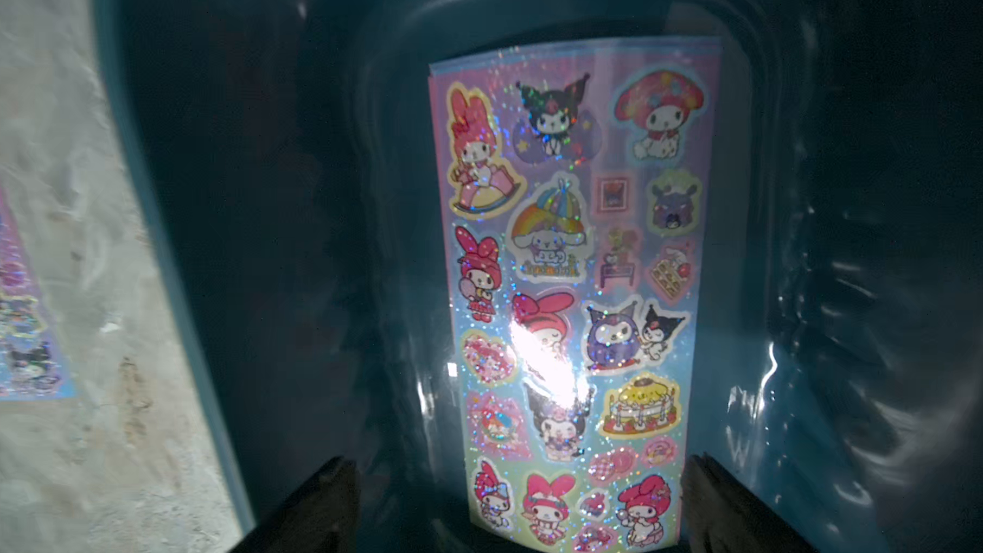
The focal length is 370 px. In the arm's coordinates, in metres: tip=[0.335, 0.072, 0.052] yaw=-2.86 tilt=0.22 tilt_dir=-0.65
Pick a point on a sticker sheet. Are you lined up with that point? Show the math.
Sticker sheet: at (570, 261)
Spot straight below the gripper: (528, 388)
Error right in the image ~ 0.012 m
Error up in the image ~ 0.045 m
Image right, in the arm's axes = (cos(yaw), sin(yaw)) = (cos(-2.86), sin(-2.86)) = (-0.961, -0.278)
Image up, in the arm's axes = (-sin(yaw), cos(yaw)) = (0.278, -0.961)
Move = error right * image right + error up * image up = 0.012 * (-0.961, -0.278) + 0.045 * (0.278, -0.961) = (0.001, -0.047) m
New position = tip + move = (0.335, 0.072) + (0.001, -0.047) = (0.336, 0.025) m
Distance to move = sqrt(0.001**2 + (-0.047)**2) = 0.047 m
Lined up (within 0.02 m)? 0.047 >= 0.02, so no
